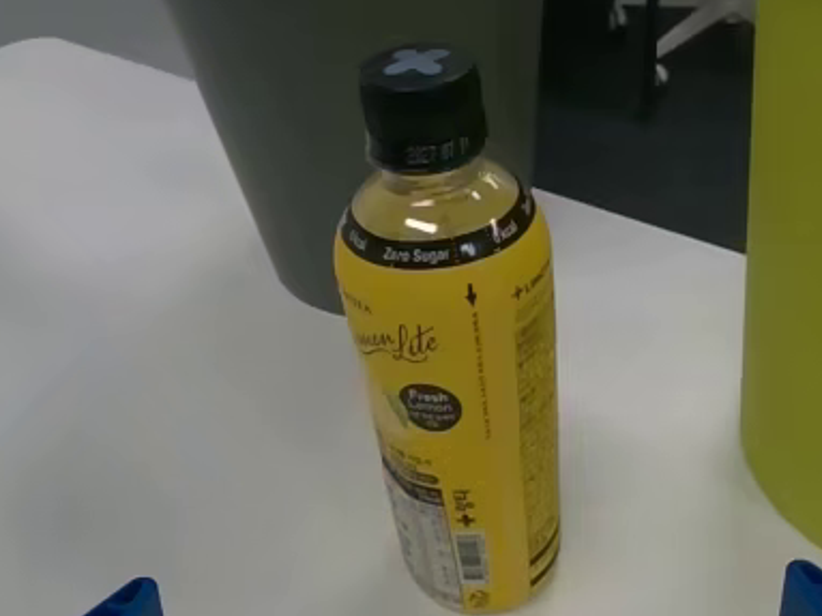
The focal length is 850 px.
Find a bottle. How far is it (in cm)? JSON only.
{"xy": [447, 284], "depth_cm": 21.8}
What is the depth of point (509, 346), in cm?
23.6
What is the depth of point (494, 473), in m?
0.266
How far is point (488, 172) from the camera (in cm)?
22.6
